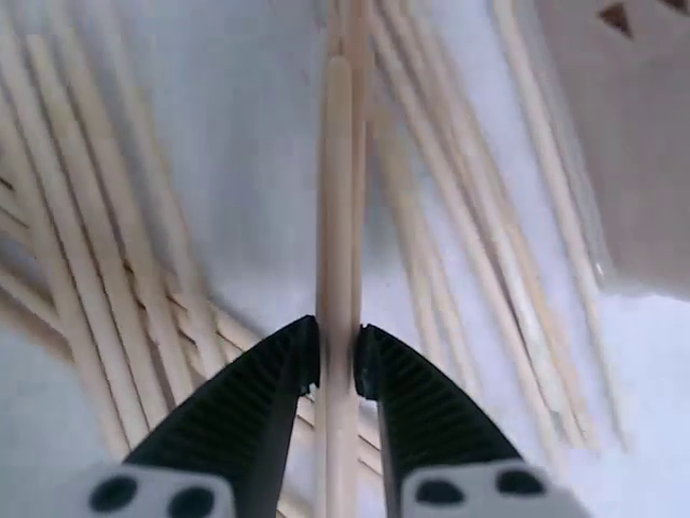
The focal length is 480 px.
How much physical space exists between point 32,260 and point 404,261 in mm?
104

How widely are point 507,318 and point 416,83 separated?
7.8 centimetres

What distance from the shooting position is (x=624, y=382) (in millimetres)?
176

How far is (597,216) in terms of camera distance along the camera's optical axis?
0.516ft

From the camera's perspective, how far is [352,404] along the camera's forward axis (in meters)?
0.14

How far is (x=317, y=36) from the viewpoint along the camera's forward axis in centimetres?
14.3

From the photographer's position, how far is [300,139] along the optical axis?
0.14 metres

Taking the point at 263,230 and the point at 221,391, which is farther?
the point at 263,230

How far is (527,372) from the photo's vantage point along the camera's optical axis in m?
0.16

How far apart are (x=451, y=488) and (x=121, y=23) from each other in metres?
0.14

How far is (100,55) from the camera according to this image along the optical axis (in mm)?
132

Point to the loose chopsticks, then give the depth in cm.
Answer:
(458, 216), 14.9 cm

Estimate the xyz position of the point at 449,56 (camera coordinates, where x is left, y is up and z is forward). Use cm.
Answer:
(-2.8, 6.1, 14.8)

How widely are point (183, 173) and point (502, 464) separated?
4.34 inches

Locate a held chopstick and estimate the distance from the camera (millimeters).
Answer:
[340,193], 127 millimeters

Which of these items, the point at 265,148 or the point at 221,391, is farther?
the point at 265,148

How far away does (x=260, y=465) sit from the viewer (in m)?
0.08

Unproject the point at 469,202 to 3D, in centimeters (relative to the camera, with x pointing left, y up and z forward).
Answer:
(-3.5, 1.8, 15.0)
